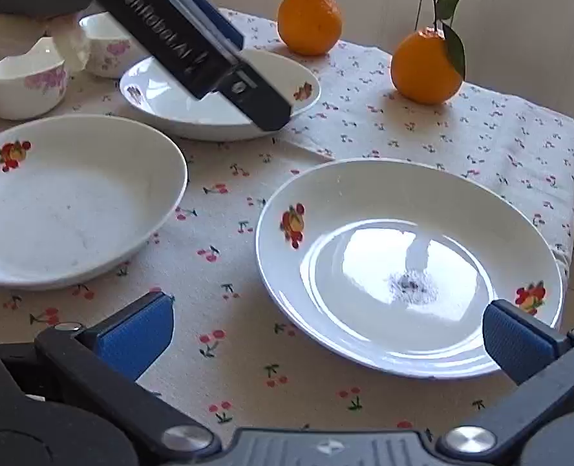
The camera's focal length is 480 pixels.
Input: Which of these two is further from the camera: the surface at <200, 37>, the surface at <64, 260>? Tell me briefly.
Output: The surface at <64, 260> is further away.
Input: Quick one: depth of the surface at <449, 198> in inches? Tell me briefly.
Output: I'd estimate 12.7 inches.
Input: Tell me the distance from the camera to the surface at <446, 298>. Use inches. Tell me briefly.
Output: Somewhere near 10.6 inches.
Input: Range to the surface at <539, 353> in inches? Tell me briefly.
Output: Maybe 3.7 inches.
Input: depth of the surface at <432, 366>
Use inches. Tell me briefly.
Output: Estimated at 8.6 inches.
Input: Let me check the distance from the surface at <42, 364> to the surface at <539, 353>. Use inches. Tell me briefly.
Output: Close to 4.0 inches.
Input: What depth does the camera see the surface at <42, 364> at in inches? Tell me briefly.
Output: 3.3 inches or so.
